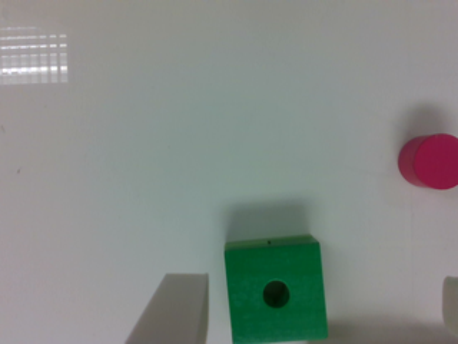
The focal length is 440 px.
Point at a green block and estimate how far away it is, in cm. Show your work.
Location: (275, 285)
Edges: (230, 295), (322, 286)
Size in the image = √((322 - 230)² + (295 - 286)²) = 92 px
Actual size ≈ 5.8 cm
Depth = focal length · actual size / size in the image = 440 · 5.8 / 92 = 27.7 cm
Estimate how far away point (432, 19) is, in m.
0.29
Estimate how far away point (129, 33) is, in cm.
29.5
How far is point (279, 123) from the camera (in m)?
0.30
